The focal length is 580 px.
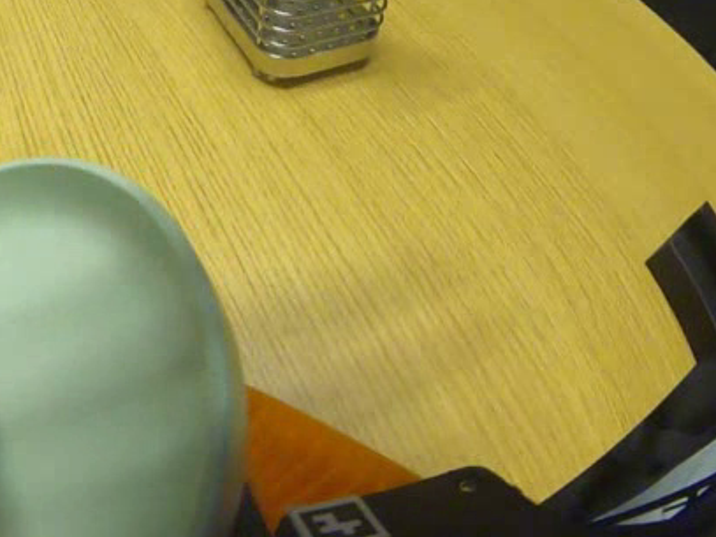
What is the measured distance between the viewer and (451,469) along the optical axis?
187mm

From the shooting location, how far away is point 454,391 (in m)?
0.20

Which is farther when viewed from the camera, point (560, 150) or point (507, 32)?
point (507, 32)

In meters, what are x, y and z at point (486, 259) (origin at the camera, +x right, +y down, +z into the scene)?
(0.053, -0.002, 0.229)

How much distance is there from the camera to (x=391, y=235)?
0.742 ft

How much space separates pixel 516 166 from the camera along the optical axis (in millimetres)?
257

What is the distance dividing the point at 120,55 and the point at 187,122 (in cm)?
6.5

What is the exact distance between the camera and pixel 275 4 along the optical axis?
0.760 ft

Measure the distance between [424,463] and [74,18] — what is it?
0.30m

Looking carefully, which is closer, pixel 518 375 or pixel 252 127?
pixel 518 375

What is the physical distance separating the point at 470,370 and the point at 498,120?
13.6 cm

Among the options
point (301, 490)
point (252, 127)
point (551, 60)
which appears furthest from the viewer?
point (551, 60)

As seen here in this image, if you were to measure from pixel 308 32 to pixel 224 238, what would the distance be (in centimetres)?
11.4

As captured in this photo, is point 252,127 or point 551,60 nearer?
point 252,127

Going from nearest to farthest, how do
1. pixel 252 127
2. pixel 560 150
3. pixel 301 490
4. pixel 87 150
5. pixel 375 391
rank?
pixel 301 490 → pixel 375 391 → pixel 87 150 → pixel 252 127 → pixel 560 150

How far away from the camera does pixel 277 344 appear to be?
19.6 centimetres

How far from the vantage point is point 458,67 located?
28.5cm

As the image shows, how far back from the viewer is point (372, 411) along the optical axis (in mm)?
191

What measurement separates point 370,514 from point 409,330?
125 millimetres

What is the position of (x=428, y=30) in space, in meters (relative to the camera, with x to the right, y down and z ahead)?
(0.050, -0.142, 0.299)

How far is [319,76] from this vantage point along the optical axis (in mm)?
266

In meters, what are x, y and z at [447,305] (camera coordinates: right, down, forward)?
(0.035, 0.016, 0.216)
